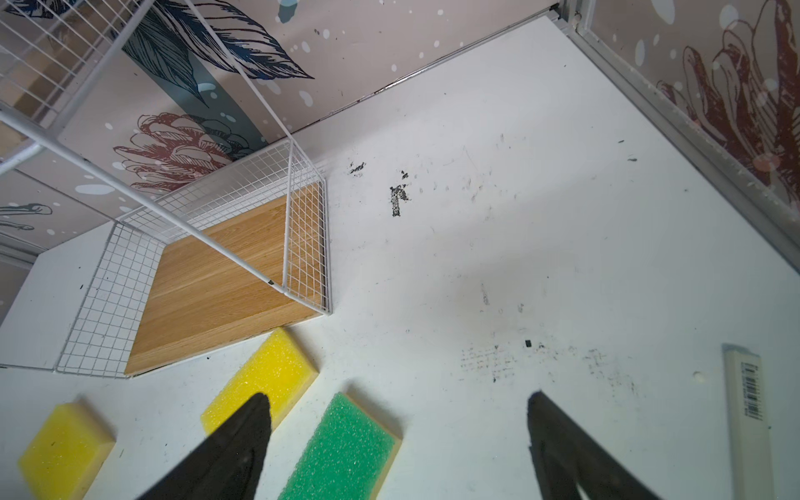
<question>Suppose the arm on whichever side of the frame is closer handles the yellow sponge seen at (x=279, y=372). Is that the left-side arm?</question>
<answer>yes</answer>
<question>Using screen coordinates where y increases downward, is the dy needed to move a cursor from the green sponge seen at (x=343, y=466) to the yellow sponge seen at (x=279, y=372) negative or positive?</question>
<answer>negative</answer>
